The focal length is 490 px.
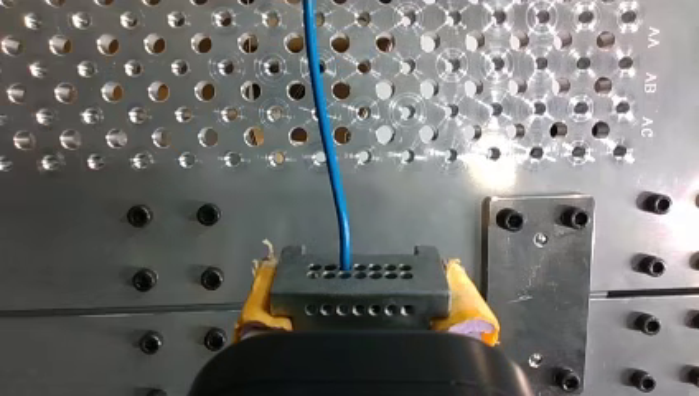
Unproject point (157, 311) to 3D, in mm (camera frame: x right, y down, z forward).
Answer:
(-92, 47, 235)

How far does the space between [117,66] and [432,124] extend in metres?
0.14

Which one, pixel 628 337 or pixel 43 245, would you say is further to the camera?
pixel 628 337

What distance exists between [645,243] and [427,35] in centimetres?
14.5

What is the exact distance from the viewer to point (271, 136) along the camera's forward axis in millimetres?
224

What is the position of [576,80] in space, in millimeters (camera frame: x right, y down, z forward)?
(102, -60, 227)

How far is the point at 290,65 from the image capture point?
0.22m

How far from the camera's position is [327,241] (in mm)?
233

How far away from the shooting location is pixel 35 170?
8.72 inches

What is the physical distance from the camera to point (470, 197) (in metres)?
0.23

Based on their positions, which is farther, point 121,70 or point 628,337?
point 628,337

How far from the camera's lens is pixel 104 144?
8.71 inches

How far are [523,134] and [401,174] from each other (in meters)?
0.06

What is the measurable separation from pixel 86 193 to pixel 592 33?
0.24m

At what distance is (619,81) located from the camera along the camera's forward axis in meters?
0.23

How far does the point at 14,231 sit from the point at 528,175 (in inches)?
9.34

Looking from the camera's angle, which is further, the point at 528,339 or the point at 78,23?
the point at 528,339

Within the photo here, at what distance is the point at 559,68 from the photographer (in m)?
0.23

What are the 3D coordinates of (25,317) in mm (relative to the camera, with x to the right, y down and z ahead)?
(-152, 49, 232)

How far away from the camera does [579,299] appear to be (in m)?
0.24

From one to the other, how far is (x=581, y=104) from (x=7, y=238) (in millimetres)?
269
